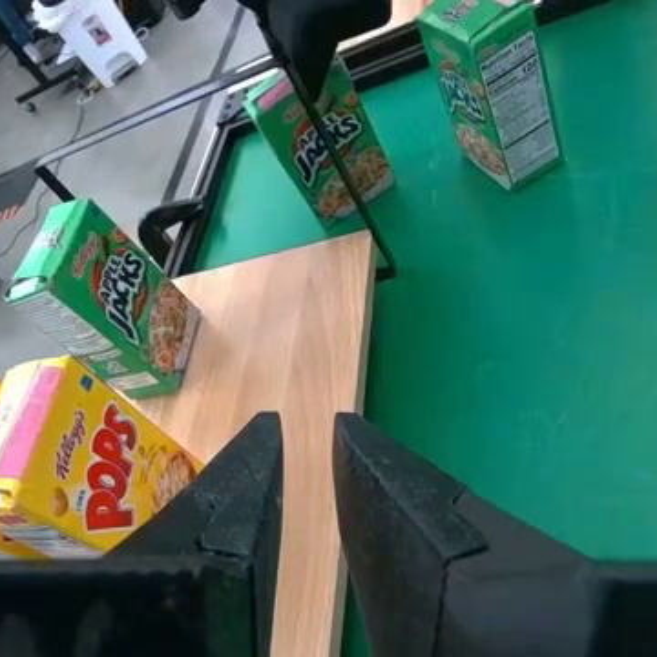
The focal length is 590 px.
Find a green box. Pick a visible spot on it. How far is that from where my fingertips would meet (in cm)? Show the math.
Where the fingertips would meet: at (308, 437), depth ≈ 11.0 cm
Green box: at (477, 30), depth ≈ 34.0 cm
Forward = object depth − fingertip depth = 34.0 − 11.0 = 23.0 cm
Right of the fingertips ≈ 12.0 cm
Down from the fingertips ≈ -19.5 cm
Total distance = √(forward² + right² + down²) = √(23.0² + 12.0² + (-19.5)²) = 32.5 cm
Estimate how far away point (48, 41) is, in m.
4.106
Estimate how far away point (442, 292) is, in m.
0.397
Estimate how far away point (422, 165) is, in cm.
48.6
